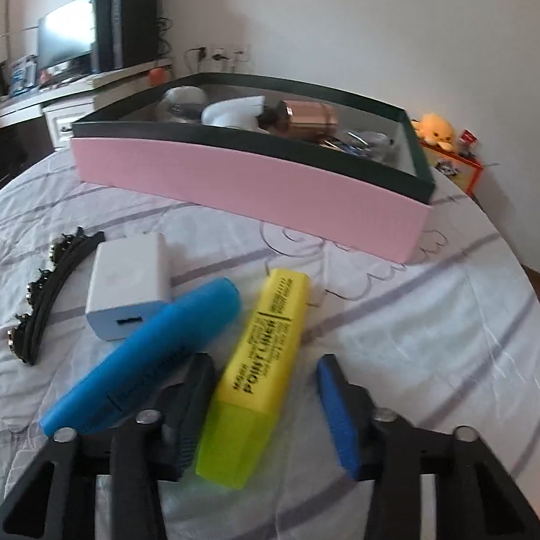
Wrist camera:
[request] Give me the width of the yellow highlighter, please.
Options: 0.048 m | 0.013 m | 0.025 m | 0.092 m
[reply] 0.025 m
[request] In the actual world, the yellow highlighter at (x=258, y=367) is how far from the bedsheet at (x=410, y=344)?
Options: 0.053 m | 0.080 m
[reply] 0.080 m
[request] How far away does the yellow highlighter sit from the point where this was shot?
Options: 0.188 m | 0.058 m | 0.032 m | 0.105 m
[reply] 0.105 m
